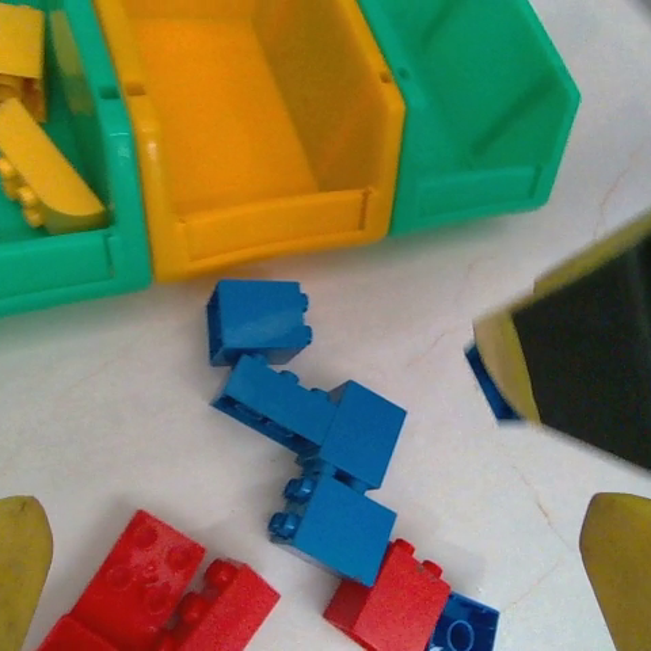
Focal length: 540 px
Measured against the large red lego at <391, 616>, the blue lego at <255, 318> falls to the left in the image.
The side of the image the orange bin at <265, 102> must move toward to reach the large red lego at <391, 616> is the right.
In image terms, the vertical direction the large red lego at <391, 616> must move to reach the orange bin at <265, 102> is up.
The way the orange bin at <265, 102> must go, vertically in the frame, to land at the blue lego at <255, 318> is down.
the depth move for the orange bin at <265, 102> to reach the large red lego at <391, 616>, relative to the camera, is closer
